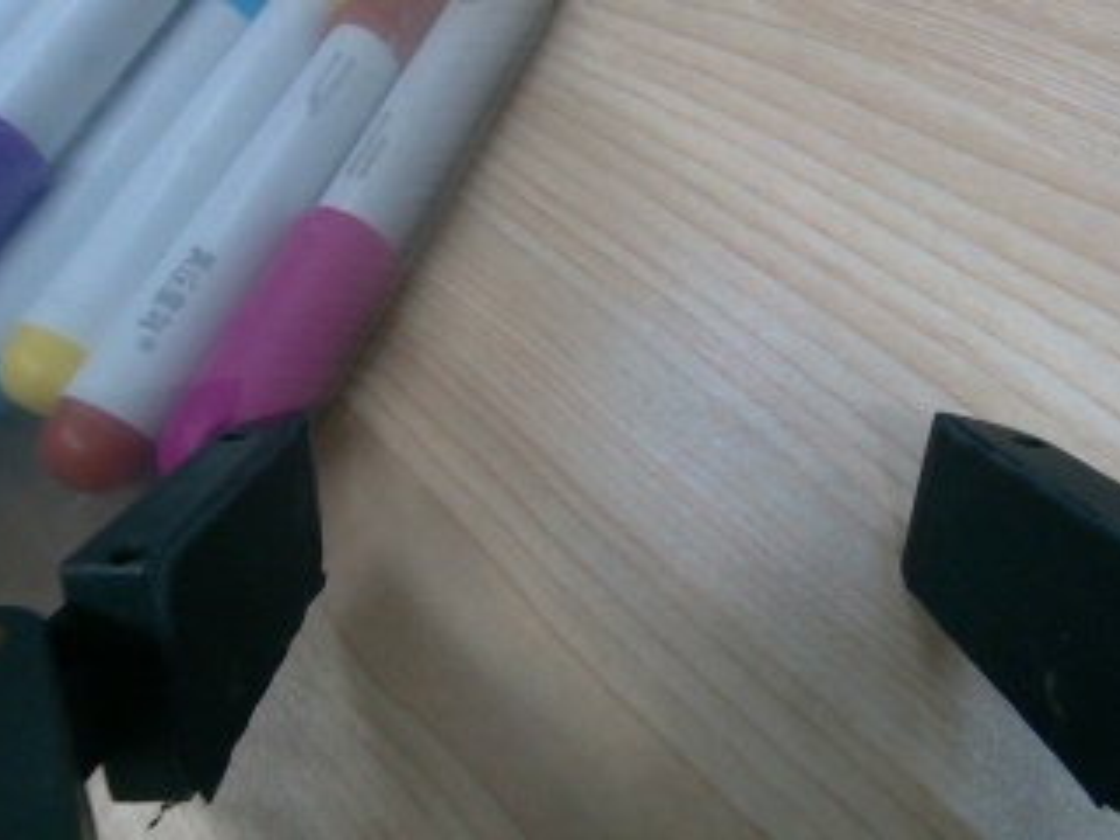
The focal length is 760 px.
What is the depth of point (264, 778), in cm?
9.8
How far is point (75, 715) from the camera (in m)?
0.062
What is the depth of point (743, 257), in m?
0.129
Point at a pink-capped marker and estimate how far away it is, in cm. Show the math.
Pixel: (306, 316)
Edges: (315, 210), (400, 265)
Span in the image = √((400 - 315)² + (265 - 210)²) = 101 px
Actual span ≈ 1.5 cm
Depth = focal length × actual span / span in the image = 760 × 1.5 / 101 = 11.3 cm
